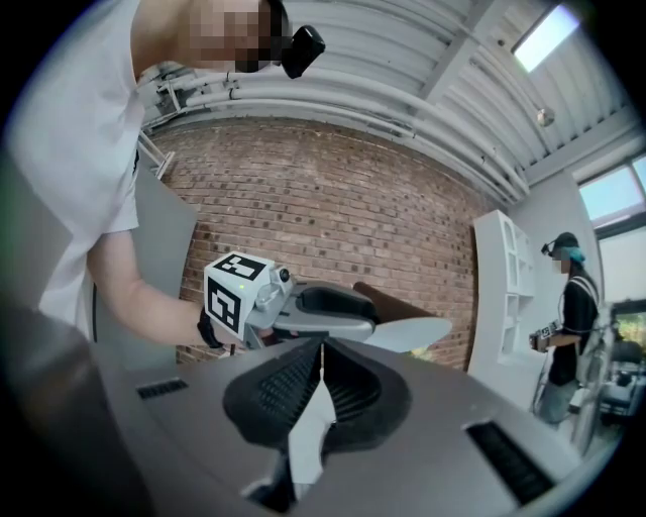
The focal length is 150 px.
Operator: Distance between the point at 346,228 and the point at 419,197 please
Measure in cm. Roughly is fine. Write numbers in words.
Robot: seventy centimetres
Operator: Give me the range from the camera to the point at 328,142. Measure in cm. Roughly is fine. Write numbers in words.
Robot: one hundred one centimetres
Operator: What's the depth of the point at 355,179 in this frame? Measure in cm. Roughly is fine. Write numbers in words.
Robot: ninety-eight centimetres
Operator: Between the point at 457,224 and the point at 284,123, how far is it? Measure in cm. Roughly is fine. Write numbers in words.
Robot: one hundred seventy-two centimetres
